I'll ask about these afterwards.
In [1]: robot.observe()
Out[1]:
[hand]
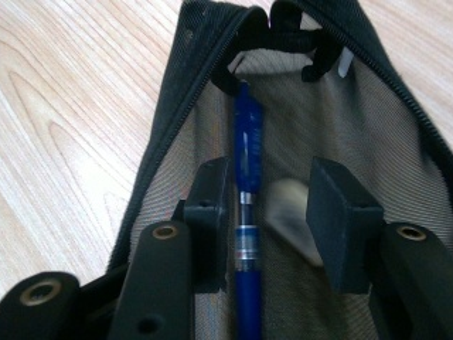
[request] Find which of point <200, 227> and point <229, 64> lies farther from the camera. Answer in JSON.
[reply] {"value": "point <229, 64>"}
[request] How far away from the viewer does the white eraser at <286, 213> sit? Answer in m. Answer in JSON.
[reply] {"value_m": 0.151}
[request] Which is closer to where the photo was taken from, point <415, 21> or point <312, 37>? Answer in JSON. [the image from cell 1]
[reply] {"value": "point <312, 37>"}
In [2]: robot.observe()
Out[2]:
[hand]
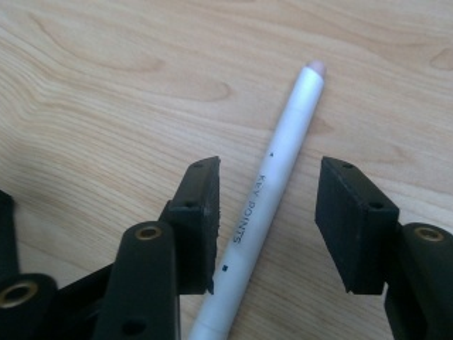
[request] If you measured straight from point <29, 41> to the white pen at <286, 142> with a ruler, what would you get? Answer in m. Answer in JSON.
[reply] {"value_m": 0.164}
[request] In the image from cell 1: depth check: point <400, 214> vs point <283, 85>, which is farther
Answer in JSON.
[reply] {"value": "point <283, 85>"}
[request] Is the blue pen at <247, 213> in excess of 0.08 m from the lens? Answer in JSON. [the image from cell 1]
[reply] {"value": true}
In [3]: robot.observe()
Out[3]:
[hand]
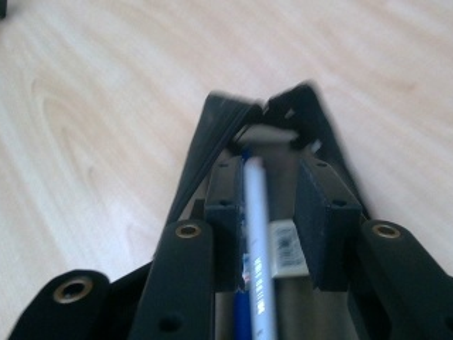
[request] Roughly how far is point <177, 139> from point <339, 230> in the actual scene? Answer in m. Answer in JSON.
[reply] {"value_m": 0.180}
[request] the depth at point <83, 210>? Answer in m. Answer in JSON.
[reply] {"value_m": 0.225}
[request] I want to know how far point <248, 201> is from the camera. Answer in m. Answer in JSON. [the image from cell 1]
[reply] {"value_m": 0.152}
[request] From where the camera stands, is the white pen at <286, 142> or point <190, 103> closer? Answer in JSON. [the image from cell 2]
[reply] {"value": "white pen at <286, 142>"}
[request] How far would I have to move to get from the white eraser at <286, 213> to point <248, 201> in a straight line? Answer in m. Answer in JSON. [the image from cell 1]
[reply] {"value_m": 0.020}
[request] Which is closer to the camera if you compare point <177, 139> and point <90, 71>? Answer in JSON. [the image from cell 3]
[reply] {"value": "point <177, 139>"}
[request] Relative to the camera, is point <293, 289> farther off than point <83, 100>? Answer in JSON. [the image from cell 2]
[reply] {"value": false}
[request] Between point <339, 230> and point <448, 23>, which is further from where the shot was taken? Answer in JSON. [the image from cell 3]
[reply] {"value": "point <448, 23>"}
